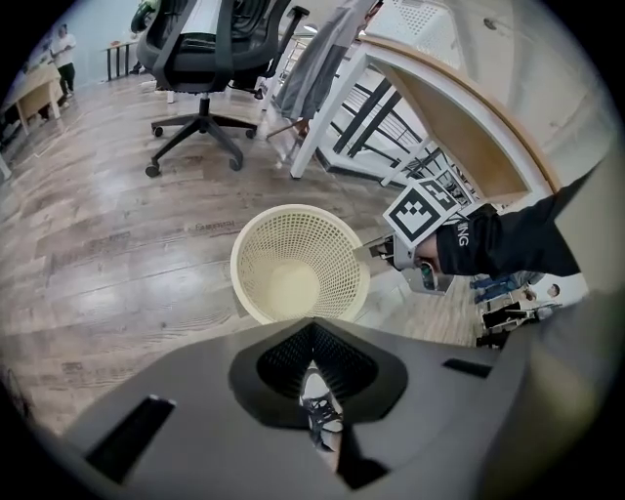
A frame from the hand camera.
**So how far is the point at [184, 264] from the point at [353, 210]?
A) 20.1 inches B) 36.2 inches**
B

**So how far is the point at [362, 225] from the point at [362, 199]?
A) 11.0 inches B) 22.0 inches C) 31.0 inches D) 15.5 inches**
A

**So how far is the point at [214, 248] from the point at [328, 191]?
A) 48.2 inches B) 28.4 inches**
B

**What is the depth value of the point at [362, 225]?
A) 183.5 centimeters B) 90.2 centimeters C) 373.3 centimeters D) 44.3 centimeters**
B

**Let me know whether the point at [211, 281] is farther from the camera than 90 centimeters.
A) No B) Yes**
A

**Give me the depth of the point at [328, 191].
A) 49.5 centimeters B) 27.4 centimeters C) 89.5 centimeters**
C

